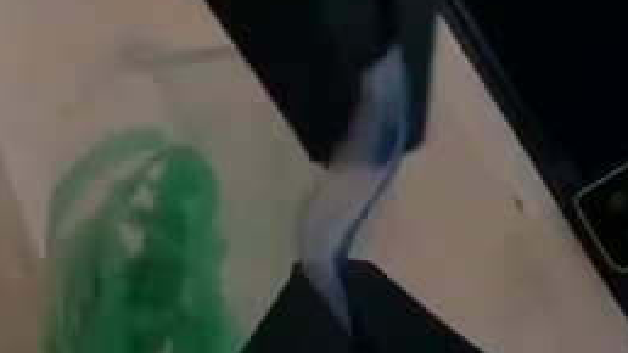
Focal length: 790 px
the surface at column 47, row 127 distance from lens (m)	0.297
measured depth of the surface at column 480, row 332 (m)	0.342
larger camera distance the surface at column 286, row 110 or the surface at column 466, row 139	surface at column 466, row 139
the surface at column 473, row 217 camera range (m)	0.371
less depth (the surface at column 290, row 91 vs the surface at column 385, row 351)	surface at column 385, row 351
